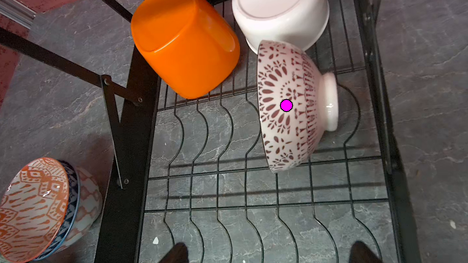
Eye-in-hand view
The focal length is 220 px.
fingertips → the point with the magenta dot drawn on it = 91 mm
